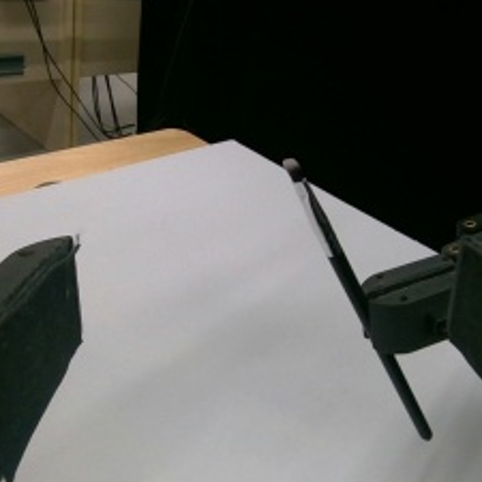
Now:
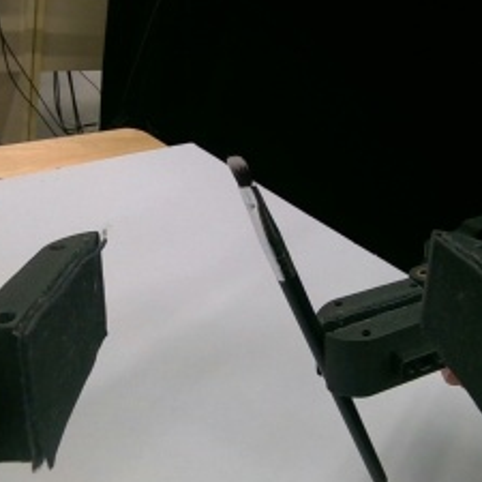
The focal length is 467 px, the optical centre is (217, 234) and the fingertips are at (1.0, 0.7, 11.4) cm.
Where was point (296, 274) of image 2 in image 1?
[342, 251]
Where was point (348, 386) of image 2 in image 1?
[390, 345]
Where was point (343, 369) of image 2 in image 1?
[386, 330]
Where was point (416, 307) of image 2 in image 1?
[447, 276]
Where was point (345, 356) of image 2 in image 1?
[387, 319]
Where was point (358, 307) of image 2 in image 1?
[397, 279]
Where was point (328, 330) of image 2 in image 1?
[371, 298]
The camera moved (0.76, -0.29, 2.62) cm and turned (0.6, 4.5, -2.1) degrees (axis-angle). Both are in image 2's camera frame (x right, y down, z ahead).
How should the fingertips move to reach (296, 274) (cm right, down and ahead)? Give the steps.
In image 1: (342, 251)
Lens distortion: small
Corrected for the turn = (342, 251) rotated by (-0.6, -4.5, 2.1) degrees = (303, 259)
Parallax in y = 259 - 274 = -15 px
Pixels from centre = 259 - 234 = 25 px
Depth = (focal length × move down - pixels from centre × move ahead) / parallax = (467 × (-0.29) - 25 × 2.62) / (-15) = (-135.43 - 65.5) / (-15) = -200.93 / (-15) = 13.4 cm
Right of the camera = (x - centre x) × depth / focal length = (296 - 217) × 13.4 / 467 = 2.3 cm
Down from the camera = (y - centre y) × depth / focal length = (274 - 234) × 13.4 / 467 = 1.1 cm
From the fingertips = (right, down, depth) - fingertips = (2.3, 1.1, 13.4) - (1.0, 0.7, 11.4) = (1.3, 0.4, 2.0) cm
Would closing now pinch that exact spot? no
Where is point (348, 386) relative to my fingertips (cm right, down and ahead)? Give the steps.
In image 1: (390, 345)
Lens distortion: small
Corrected for the turn = (390, 345) rotated by (-0.6, -4.5, 2.1) degrees = (346, 353)
Parallax in y = 353 - 386 = -33 px
Pixels from centre = 353 - 234 = 119 px
Depth = (focal length × move down - pixels from centre × move ahead) / parallax = (467 × (-0.29) - 119 × 2.62) / (-33) = (-135.43 - 311.78) / (-33) = -447.21 / (-33) = 13.6 cm
Right of the camera = (x - centre x) × depth / focal length = (348 - 217) × 13.6 / 467 = 3.8 cm
Down from the camera = (y - centre y) × depth / focal length = (386 - 234) × 13.6 / 467 = 4.4 cm
From the fingertips = (right, down, depth) - fingertips = (3.8, 4.4, 13.6) - (1.0, 0.7, 11.4) = (2.8, 3.7, 2.2) cm
Would closing now pinch that exact spot? no
